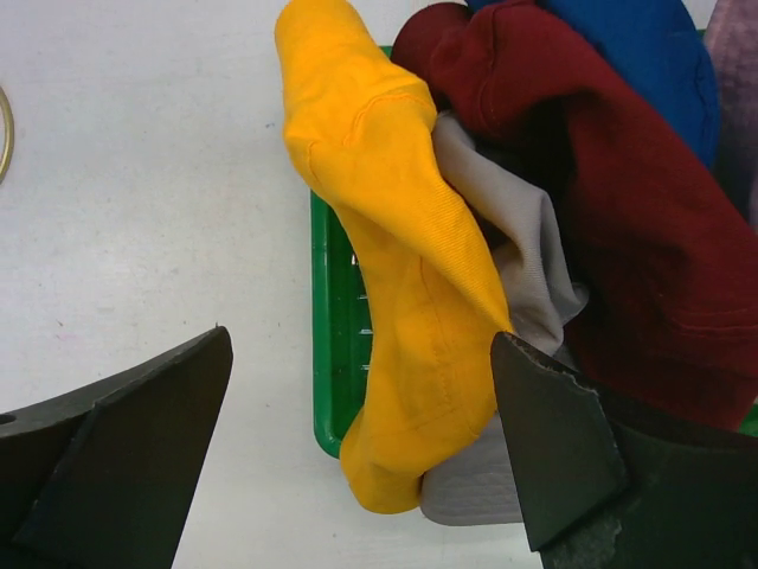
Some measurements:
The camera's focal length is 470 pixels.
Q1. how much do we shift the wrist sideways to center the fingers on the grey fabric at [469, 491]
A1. 5.0 cm right

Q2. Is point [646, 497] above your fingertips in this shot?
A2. no

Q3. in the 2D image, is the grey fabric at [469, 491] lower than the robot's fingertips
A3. yes

